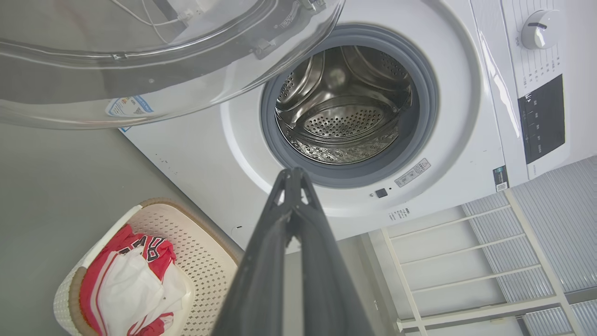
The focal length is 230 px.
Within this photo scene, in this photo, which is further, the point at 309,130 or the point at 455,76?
the point at 309,130

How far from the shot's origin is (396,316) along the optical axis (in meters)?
1.78

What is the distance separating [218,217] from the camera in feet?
2.14

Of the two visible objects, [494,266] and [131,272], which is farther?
[494,266]

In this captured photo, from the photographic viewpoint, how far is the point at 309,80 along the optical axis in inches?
31.33

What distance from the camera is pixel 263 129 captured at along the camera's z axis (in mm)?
501

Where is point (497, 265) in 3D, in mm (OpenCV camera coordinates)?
(1396, 731, 1512)

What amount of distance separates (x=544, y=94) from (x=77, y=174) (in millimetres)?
919

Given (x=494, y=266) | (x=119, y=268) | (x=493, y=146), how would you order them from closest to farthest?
1. (x=119, y=268)
2. (x=493, y=146)
3. (x=494, y=266)

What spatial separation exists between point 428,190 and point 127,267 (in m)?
0.61

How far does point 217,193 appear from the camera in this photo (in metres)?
0.60

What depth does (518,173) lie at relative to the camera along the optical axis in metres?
0.46

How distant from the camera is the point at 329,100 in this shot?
844 mm

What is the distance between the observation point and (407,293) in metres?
1.76

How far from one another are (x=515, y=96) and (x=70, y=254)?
84.9 cm

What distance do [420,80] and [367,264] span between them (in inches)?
65.57

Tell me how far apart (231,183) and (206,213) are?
0.506 feet

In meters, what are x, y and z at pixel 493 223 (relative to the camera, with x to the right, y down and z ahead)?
(1.389, 0.446, 1.554)

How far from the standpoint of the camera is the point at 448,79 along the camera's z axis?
398mm

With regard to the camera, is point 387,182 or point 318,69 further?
point 318,69

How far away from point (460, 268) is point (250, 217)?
1770 millimetres

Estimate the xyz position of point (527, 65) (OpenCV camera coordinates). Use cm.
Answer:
(39.4, -16.4, 36.6)

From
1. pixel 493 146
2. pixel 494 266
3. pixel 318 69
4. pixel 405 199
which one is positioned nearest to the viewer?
pixel 493 146
